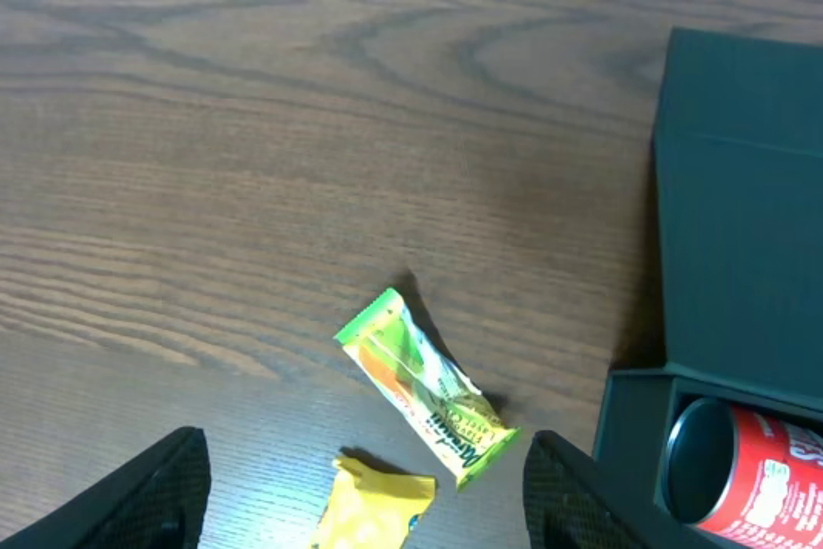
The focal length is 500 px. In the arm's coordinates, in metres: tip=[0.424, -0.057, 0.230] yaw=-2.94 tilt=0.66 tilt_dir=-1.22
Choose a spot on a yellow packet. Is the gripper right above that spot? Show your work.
Yellow packet: pixel (378, 500)
Spot straight below the gripper: (401, 403)
Error right in the image ≈ -0.014 m
Error up in the image ≈ -0.055 m
Image right, in the arm's axes = (cos(yaw), sin(yaw)) = (cos(-2.94), sin(-2.94)) = (-0.980, -0.200)
Image up, in the arm's axes = (-sin(yaw), cos(yaw)) = (0.200, -0.980)
Move = error right · image right + error up · image up = -0.014 · (-0.980, -0.200) + (-0.055) · (0.200, -0.980) = (0.003, 0.057) m
New position = tip + move = (0.424, -0.057) + (0.003, 0.057) = (0.427, 0.000) m
Length of the move = √(0.003² + 0.057²) = 0.057 m
Lined up (within 0.02 m)? 0.057 ≥ 0.02, so no
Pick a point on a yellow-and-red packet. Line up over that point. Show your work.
Yellow-and-red packet: pixel (418, 378)
Spot straight below the gripper: (401, 403)
Error right in the image ≈ 0.010 m
Error up in the image ≈ 0.015 m
Image right, in the arm's axes = (cos(yaw), sin(yaw)) = (cos(-2.94), sin(-2.94)) = (-0.980, -0.200)
Image up, in the arm's axes = (-sin(yaw), cos(yaw)) = (0.200, -0.980)
Move = error right · image right + error up · image up = 0.010 · (-0.980, -0.200) + 0.015 · (0.200, -0.980) = (-0.007, -0.017) m
New position = tip + move = (0.424, -0.057) + (-0.007, -0.017) = (0.417, -0.074) m
Length of the move = √((-0.007)² + (-0.017)²) = 0.018 m
Lined up to begin with (within 0.02 m)? 0.018 < 0.02, so yes
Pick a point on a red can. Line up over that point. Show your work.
Red can: pixel (757, 477)
Spot straight below the gripper: (401, 403)
Error right in the image ≈ 0.166 m
Error up in the image ≈ -0.030 m
Image right, in the arm's axes = (cos(yaw), sin(yaw)) = (cos(-2.94), sin(-2.94)) = (-0.980, -0.200)
Image up, in the arm's axes = (-sin(yaw), cos(yaw)) = (0.200, -0.980)
Move = error right · image right + error up · image up = 0.166 · (-0.980, -0.200) + (-0.030) · (0.200, -0.980) = (-0.169, -0.004) m
New position = tip + move = (0.424, -0.057) + (-0.169, -0.004) = (0.255, -0.061) m
Length of the move = √((-0.169)² + (-0.004)²) = 0.169 m
Lined up to begin with (within 0.02 m)? 0.169 ≥ 0.02, so no
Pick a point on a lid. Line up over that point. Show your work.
Lid: pixel (754, 113)
Spot straight below the gripper: (401, 403)
Error right in the image ≈ 0.234 m
Error up in the image ≈ 0.187 m
Image right, in the arm's axes = (cos(yaw), sin(yaw)) = (cos(-2.94), sin(-2.94)) = (-0.980, -0.200)
Image up, in the arm's axes = (-sin(yaw), cos(yaw)) = (0.200, -0.980)
Move = error right · image right + error up · image up = 0.234 · (-0.980, -0.200) + 0.187 · (0.200, -0.980) = (-0.192, -0.230) m
New position = tip + move = (0.424, -0.057) + (-0.192, -0.230) = (0.232, -0.287) m
Length of the move = √((-0.192)² + (-0.230)²) = 0.300 m
Lined up to begin with (within 0.02 m)? 0.300 ≥ 0.02, so no
